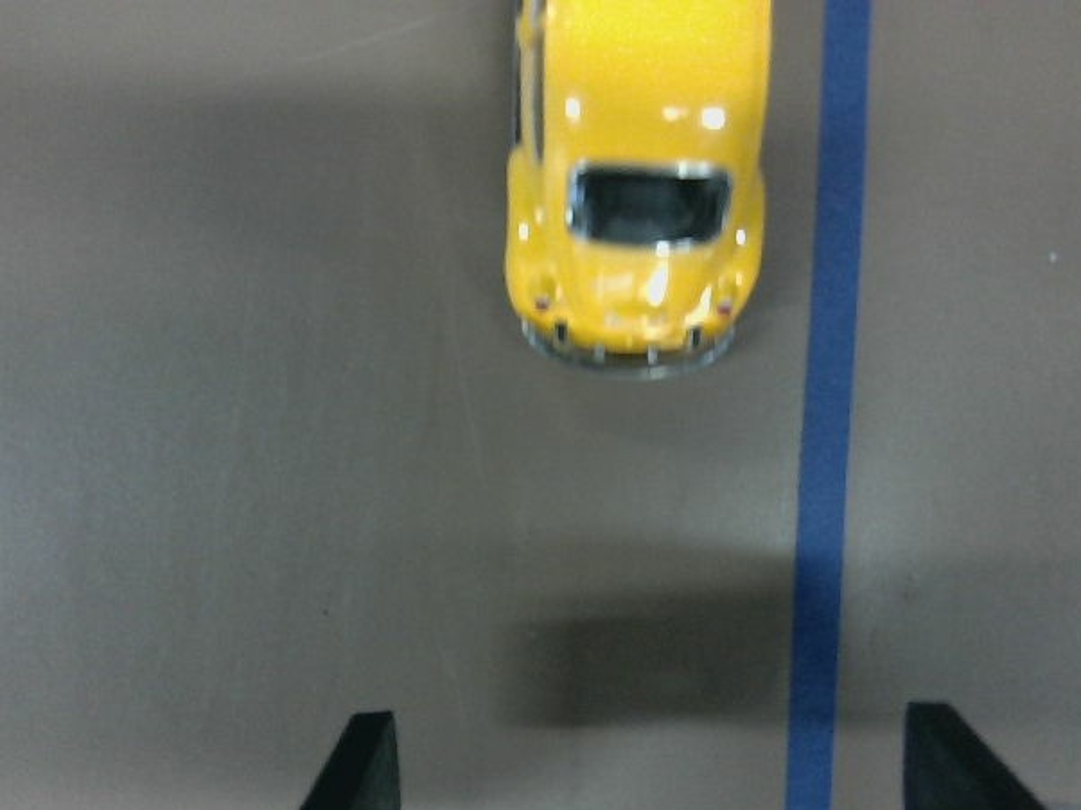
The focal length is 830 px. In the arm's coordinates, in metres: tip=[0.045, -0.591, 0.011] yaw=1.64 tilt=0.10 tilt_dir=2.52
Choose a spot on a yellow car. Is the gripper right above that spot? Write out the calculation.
Yellow car: at (636, 193)
Spot straight below the gripper: (631, 698)
Offset right in the picture ~ -0.004 m
Offset up in the picture ~ 0.098 m
Picture right, in the arm's axes = (cos(yaw), sin(yaw)) = (cos(1.64), sin(1.64)) = (-0.069, 0.998)
Picture up, in the arm's axes = (-sin(yaw), cos(yaw)) = (-0.998, -0.069)
Move = offset right * picture right + offset up * picture up = -0.004 * (-0.069, 0.998) + 0.098 * (-0.998, -0.069) = (-0.098, -0.011) m
Target = tip + move = (0.045, -0.591) + (-0.098, -0.011) = (-0.053, -0.602) m
Length of the move = sqrt((-0.098)**2 + (-0.011)**2) = 0.099 m
Lined up (within 0.02 m)? 0.099 >= 0.02, so no
